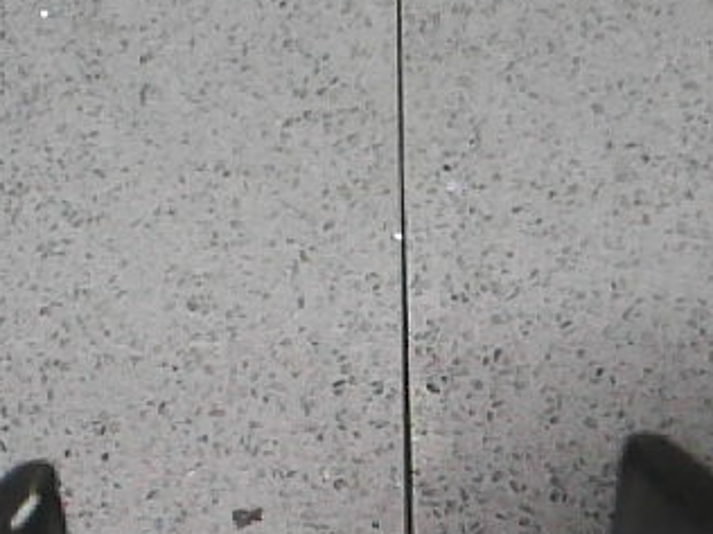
**Estimate the camera's range to the spot at pixel (x=66, y=296).**
About 305mm.

**What depth would a depth sensor at the camera report for the spot at pixel (x=461, y=460)?**
Its depth is about 273mm.

**What is the distance between the camera and the spot at pixel (x=504, y=248)?**
Estimated at 290mm.

